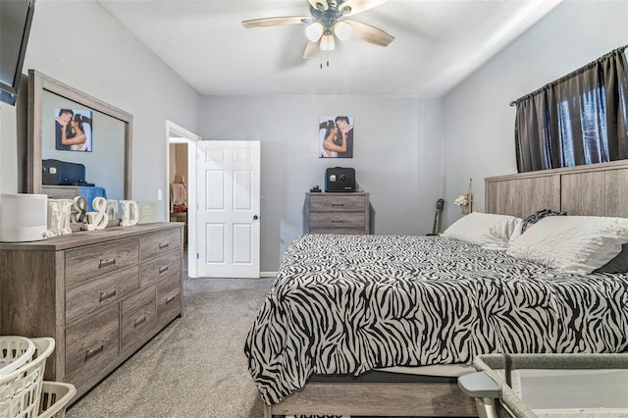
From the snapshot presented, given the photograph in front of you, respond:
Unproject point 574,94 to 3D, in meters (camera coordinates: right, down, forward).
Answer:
(1.79, -0.78, 2.07)

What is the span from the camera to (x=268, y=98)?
14.2 ft

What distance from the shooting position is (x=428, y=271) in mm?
1514

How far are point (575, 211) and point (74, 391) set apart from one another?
2.92 metres

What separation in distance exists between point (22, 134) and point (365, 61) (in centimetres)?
290

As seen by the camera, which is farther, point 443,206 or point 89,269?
point 443,206

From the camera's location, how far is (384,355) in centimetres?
130

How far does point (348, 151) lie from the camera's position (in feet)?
14.3

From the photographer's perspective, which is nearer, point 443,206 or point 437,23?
point 437,23

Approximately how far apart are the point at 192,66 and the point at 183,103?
547mm

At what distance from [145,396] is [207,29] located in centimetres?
277

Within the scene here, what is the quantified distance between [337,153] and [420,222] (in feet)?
5.17

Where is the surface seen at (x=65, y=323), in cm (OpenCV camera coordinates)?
(-122, 56, 148)

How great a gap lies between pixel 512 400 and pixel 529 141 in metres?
2.35

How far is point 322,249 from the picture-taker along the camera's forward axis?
209 cm

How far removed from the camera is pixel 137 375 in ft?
6.14

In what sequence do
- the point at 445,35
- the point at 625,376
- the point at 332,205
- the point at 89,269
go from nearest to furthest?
the point at 625,376 < the point at 89,269 < the point at 445,35 < the point at 332,205

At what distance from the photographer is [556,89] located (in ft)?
7.32

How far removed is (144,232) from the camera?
2162 millimetres

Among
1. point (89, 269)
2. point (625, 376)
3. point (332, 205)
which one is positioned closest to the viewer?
point (625, 376)

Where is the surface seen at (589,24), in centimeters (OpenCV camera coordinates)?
(184, -124, 202)

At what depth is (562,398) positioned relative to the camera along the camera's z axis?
43.4 inches

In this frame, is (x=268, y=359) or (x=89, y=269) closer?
(x=268, y=359)
